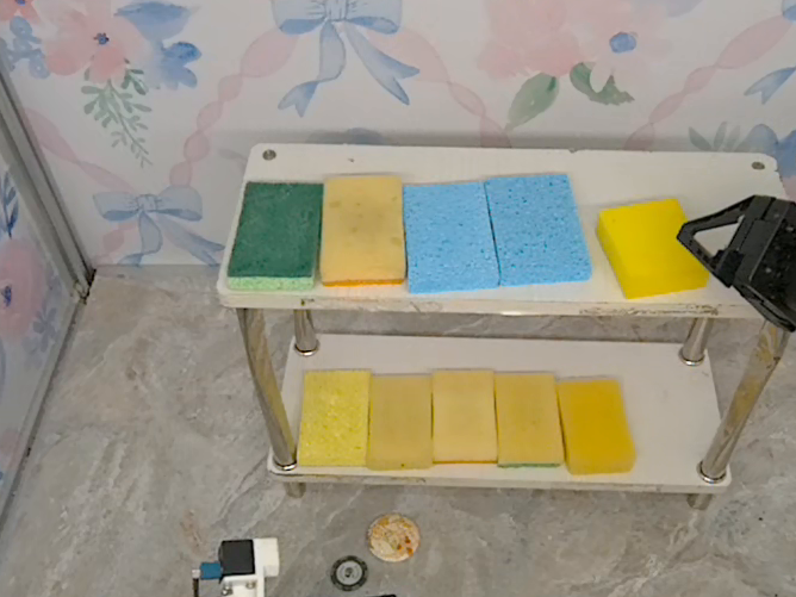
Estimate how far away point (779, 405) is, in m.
1.097
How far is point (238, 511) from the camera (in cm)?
100.2
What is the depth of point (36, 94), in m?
1.047
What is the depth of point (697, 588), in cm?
94.5
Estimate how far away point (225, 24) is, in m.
0.987
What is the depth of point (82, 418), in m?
1.085
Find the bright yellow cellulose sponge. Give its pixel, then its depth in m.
(336, 427), 0.976 m
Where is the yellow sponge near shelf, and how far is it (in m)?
(598, 437), 0.963 m
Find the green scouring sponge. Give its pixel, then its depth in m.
(278, 231), 0.749 m
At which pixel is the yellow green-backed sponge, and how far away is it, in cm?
(526, 403), 98.9 cm
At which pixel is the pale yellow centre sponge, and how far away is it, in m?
(400, 408), 0.991 m
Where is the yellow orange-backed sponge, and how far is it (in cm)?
(464, 434), 96.3 cm
